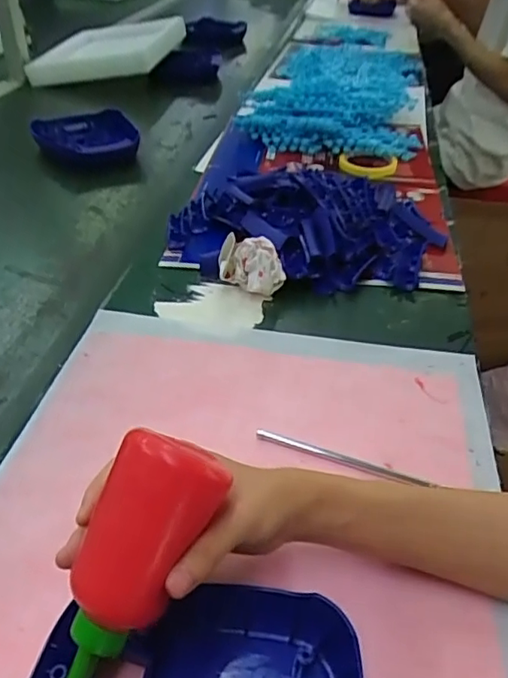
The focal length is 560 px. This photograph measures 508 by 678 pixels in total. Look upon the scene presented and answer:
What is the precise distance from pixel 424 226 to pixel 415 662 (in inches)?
22.34

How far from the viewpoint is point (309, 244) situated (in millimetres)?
664

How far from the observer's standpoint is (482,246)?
1.150 meters

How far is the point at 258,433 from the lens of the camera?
0.478m

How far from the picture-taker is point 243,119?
100.6 cm

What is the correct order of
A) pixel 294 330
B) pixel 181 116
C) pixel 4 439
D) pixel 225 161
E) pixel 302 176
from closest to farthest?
pixel 4 439, pixel 294 330, pixel 302 176, pixel 225 161, pixel 181 116

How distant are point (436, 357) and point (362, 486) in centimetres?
24.1

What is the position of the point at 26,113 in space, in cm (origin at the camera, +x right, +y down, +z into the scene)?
(-49.6, -49.3, 121.7)

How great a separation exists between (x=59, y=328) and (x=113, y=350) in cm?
8.8

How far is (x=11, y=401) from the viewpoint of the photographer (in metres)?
0.514

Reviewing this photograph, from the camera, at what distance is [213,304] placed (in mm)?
631

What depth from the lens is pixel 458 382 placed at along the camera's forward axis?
1.797 ft

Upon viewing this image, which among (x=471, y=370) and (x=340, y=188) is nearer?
(x=471, y=370)

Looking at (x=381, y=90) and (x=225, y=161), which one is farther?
(x=381, y=90)

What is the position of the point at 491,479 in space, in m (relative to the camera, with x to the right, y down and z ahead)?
(0.197, 0.117, 0.462)

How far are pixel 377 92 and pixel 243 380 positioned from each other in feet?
2.687

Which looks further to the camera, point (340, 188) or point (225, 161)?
point (225, 161)

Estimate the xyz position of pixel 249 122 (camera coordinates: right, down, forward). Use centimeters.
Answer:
(-0.7, -38.7, 100.0)

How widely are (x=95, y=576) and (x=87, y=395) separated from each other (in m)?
0.254

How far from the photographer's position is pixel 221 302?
63.7 cm

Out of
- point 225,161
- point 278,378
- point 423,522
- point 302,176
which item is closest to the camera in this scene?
point 423,522

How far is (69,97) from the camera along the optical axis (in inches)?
48.50

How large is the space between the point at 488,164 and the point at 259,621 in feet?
4.765
